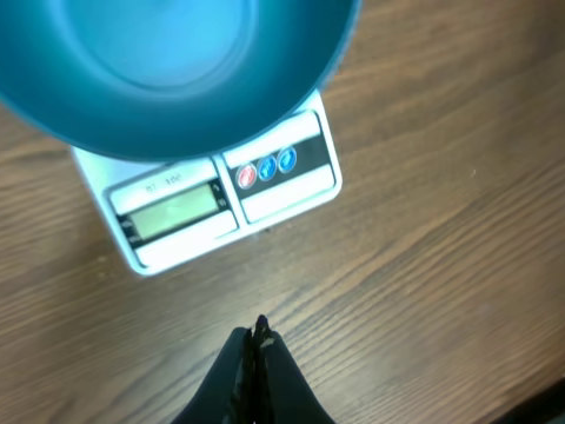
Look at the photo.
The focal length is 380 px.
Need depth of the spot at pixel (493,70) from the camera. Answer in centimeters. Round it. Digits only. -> 31
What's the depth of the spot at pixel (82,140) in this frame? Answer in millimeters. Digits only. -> 143
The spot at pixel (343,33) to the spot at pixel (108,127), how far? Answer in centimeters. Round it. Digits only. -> 11
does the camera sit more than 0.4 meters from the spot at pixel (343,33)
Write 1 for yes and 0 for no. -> 0
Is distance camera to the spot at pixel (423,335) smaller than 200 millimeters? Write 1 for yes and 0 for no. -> 0
